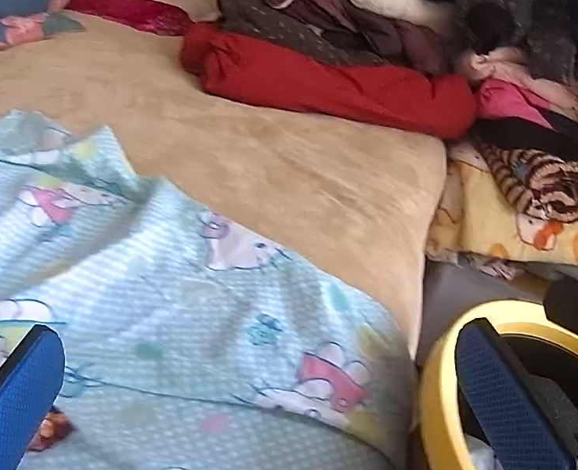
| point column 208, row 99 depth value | 732 mm. |
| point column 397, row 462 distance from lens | 279 mm. |
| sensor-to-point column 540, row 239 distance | 797 mm. |
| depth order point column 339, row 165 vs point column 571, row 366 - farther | Point column 339, row 165. |
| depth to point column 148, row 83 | 734 mm. |
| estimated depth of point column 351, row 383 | 303 mm. |
